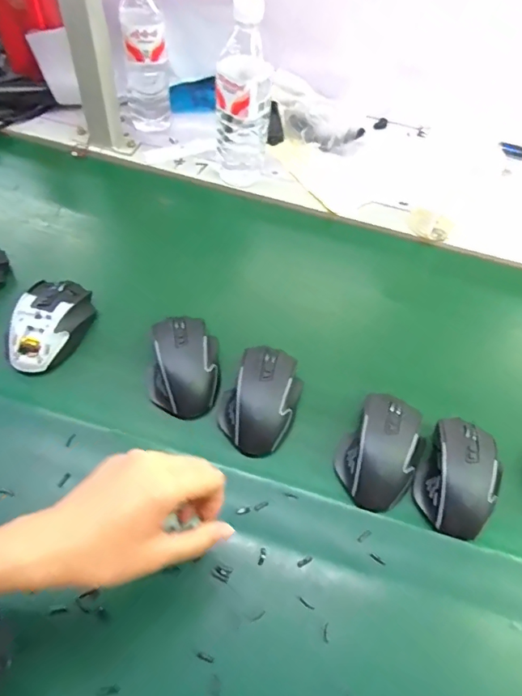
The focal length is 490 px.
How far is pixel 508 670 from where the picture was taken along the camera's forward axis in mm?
380

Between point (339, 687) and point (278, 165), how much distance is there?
2.120ft

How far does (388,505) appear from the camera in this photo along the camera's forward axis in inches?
17.77

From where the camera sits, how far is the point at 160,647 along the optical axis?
373 millimetres

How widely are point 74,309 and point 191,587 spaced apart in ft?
0.996

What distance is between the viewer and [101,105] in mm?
675

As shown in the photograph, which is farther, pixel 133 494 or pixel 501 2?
pixel 501 2

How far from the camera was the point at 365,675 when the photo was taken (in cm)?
37.3

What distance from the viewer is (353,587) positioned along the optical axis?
1.334 feet

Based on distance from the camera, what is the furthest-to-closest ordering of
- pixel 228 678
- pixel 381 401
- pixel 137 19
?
pixel 137 19, pixel 381 401, pixel 228 678

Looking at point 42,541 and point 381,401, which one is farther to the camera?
point 381,401

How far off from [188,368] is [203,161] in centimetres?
39.9

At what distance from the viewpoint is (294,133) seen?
77.3 centimetres

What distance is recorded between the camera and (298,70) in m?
0.834

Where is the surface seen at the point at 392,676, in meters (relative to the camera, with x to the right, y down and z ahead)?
(0.102, 0.254, 0.374)

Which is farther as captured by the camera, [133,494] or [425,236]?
[425,236]

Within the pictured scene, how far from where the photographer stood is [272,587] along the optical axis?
40.0 cm

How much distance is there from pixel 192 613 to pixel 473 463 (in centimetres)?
28.2

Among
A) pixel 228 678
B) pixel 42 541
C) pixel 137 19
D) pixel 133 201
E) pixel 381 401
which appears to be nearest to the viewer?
pixel 42 541

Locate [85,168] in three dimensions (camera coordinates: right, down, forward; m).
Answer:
(-0.263, -0.269, 0.729)

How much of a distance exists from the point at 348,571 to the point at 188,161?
1.968 feet

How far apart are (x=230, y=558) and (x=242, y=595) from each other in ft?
0.099

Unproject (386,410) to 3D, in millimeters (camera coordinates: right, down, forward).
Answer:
(123, 62, 476)
